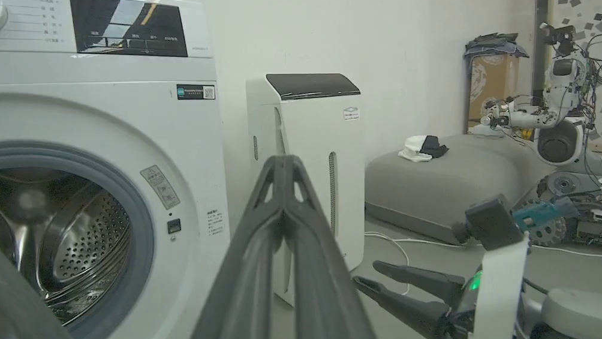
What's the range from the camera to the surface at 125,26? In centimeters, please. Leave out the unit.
39

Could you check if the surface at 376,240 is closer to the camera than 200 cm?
yes

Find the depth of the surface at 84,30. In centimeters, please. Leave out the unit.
36

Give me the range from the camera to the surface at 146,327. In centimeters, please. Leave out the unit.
51

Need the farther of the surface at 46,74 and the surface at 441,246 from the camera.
surface at 441,246

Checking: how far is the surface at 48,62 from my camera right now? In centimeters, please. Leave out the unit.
34

